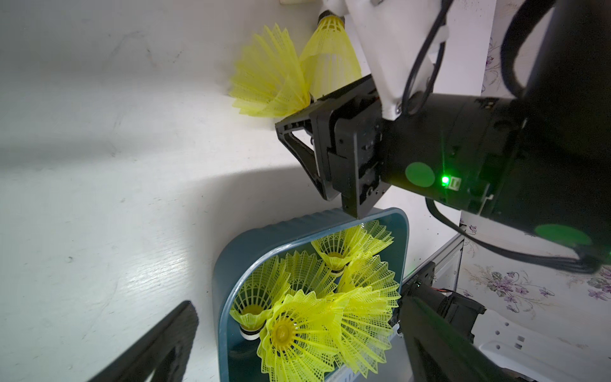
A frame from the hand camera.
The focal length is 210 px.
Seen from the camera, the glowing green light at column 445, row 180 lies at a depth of 0.106 m.
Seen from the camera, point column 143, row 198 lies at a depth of 0.154 m.
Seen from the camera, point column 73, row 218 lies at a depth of 0.135 m.
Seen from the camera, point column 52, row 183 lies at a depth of 0.126 m.
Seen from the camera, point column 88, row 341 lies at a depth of 0.153 m.
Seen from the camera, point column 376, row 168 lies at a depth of 0.128 m.
